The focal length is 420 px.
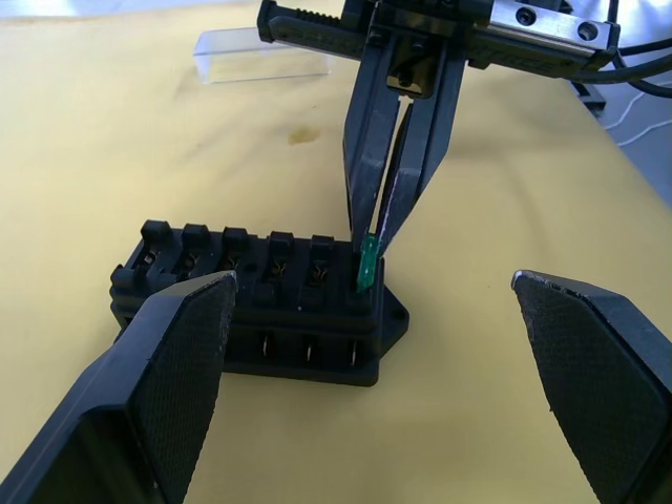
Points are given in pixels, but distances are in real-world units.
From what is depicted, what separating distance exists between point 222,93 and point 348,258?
7.10 inches

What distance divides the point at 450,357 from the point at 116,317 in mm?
122

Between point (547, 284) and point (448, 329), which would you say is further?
point (448, 329)

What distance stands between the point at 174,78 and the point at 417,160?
22.6cm

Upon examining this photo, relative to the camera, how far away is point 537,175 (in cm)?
20.9

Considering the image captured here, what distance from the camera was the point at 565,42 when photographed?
0.449ft

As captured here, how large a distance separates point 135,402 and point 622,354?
7.5cm

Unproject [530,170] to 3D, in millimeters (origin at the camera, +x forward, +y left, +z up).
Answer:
(212, -102, 41)

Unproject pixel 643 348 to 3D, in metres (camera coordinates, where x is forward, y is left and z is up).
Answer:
(0.064, -0.049, -0.016)

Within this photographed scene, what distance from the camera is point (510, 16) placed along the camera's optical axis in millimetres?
131

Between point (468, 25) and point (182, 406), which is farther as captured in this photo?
point (468, 25)

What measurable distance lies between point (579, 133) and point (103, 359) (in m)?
0.260

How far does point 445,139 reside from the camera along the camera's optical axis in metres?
0.131

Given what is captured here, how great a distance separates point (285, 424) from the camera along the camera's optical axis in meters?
0.132

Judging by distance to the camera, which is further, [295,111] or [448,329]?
[295,111]

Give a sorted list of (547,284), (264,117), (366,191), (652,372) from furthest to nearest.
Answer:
(264,117) > (366,191) > (547,284) > (652,372)

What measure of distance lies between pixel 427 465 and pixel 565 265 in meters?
0.103

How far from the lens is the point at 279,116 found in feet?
0.822

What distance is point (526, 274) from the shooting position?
0.099 meters

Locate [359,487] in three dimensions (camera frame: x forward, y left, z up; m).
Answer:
(0.119, -0.007, -0.070)

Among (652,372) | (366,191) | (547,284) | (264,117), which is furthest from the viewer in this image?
(264,117)

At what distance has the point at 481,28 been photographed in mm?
132

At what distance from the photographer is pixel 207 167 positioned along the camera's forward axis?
0.221m
